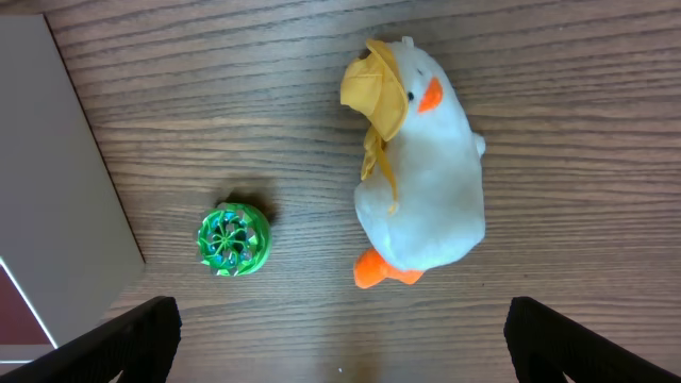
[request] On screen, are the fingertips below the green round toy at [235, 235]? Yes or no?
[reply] yes
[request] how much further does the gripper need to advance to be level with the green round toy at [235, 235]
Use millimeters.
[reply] roughly 130 mm
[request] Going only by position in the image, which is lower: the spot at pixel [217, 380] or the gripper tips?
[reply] the spot at pixel [217, 380]
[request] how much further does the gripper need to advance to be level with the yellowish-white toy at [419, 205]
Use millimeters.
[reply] roughly 86 mm
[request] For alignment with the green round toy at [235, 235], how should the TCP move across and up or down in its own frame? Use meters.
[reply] left by 0.071 m, down by 0.055 m
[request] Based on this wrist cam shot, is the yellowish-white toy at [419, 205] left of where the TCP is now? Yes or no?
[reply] no
